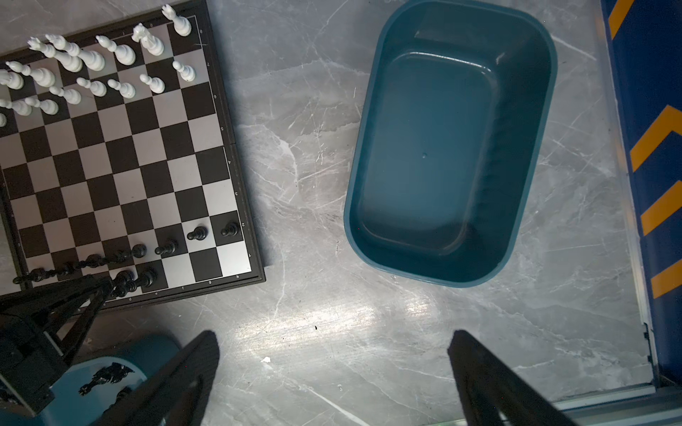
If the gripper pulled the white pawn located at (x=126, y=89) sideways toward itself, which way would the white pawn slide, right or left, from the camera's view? Right.
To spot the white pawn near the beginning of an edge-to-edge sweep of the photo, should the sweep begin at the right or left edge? Left.
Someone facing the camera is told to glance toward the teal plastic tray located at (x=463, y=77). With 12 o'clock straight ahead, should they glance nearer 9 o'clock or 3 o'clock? 9 o'clock.
